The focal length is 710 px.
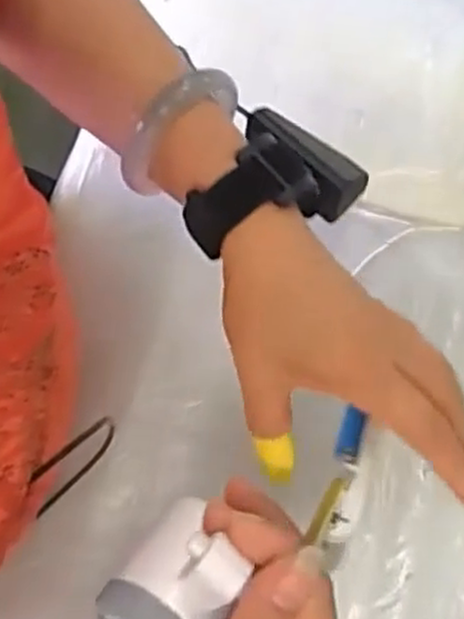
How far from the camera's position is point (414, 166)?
49.1cm

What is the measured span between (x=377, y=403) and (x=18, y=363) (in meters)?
0.15

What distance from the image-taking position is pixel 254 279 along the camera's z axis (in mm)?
332

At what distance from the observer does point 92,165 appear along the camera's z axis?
0.52 meters

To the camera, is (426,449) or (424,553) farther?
(424,553)

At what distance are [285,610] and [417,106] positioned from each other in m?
0.34

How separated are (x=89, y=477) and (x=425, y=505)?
0.22 m

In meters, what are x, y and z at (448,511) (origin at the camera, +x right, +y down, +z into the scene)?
(0.140, 0.126, 0.477)

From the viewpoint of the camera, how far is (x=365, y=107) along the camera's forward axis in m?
0.49

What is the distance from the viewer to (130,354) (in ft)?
1.67

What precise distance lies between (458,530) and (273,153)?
0.29 m

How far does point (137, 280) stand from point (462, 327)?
226 mm

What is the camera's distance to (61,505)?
1.725 ft

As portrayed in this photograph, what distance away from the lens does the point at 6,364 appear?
0.951 feet

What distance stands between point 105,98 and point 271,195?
0.315ft

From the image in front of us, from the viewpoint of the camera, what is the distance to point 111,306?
506 millimetres

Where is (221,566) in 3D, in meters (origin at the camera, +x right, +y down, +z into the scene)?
(-0.001, 0.094, 0.300)

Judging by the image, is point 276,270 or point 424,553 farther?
point 424,553

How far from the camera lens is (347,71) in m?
0.49

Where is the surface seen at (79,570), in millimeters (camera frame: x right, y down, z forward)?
(-91, 158, 515)
